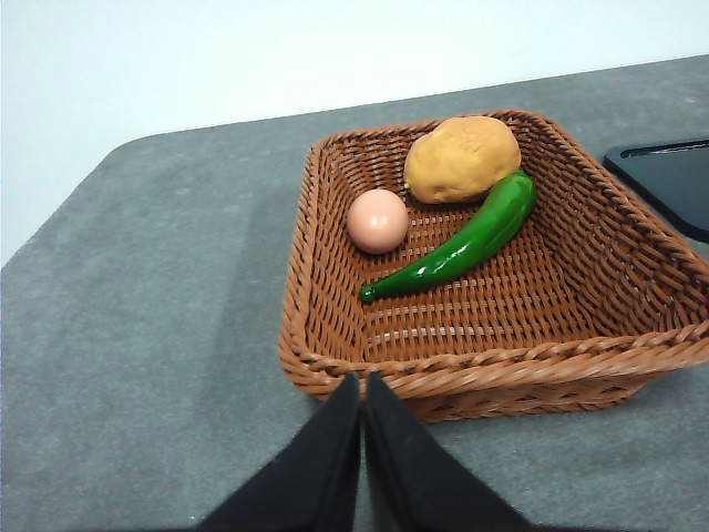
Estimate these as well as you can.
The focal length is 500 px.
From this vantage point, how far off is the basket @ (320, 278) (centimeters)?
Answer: 28
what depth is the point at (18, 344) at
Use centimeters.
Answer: 34
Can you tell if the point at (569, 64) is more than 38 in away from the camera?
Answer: no
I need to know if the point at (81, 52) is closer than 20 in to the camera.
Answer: no
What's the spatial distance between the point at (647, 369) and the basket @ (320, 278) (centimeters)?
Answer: 16
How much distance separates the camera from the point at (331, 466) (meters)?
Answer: 0.08
